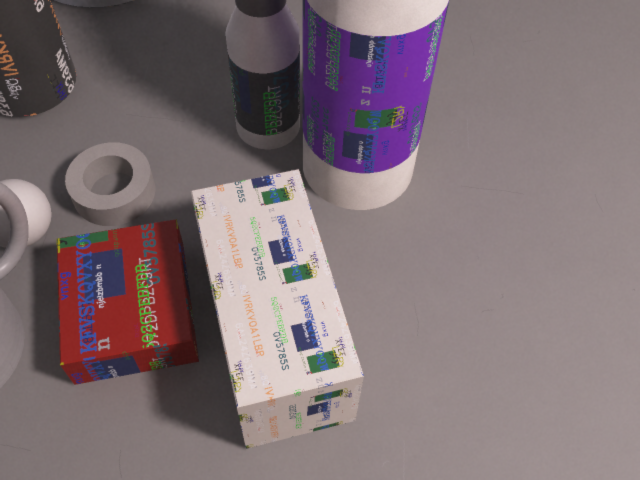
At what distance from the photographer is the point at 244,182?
41.0 centimetres

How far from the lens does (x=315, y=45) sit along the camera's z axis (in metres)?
0.38

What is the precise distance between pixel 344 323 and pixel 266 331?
0.128 ft

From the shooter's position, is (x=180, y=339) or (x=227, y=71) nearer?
(x=180, y=339)

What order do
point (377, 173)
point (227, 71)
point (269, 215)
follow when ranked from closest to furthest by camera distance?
point (269, 215) → point (377, 173) → point (227, 71)

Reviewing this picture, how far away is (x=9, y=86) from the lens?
488 millimetres

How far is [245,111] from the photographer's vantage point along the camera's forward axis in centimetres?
48.3

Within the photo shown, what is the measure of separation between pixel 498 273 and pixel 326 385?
0.16 metres

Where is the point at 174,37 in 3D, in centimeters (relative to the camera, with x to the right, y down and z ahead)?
(-11.2, -15.6, 56.7)

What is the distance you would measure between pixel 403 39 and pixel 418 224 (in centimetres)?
14.9

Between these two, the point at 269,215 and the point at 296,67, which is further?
the point at 296,67

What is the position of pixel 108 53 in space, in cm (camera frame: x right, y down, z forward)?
(-16.0, -14.1, 55.6)

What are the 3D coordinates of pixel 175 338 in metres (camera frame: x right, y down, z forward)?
(-0.079, 0.054, 0.400)

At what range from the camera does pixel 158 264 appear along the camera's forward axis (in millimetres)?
424

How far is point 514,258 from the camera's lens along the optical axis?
18.40 inches

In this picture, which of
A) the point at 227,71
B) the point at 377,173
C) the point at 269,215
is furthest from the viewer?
the point at 227,71

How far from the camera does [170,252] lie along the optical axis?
42.9cm

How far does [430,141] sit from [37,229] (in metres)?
0.27

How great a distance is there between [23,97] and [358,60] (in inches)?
10.03

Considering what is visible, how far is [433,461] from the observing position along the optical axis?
0.40 meters

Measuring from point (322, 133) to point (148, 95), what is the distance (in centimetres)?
16.7

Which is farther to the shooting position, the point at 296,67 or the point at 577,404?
the point at 296,67

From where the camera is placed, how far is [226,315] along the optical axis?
36.7 cm
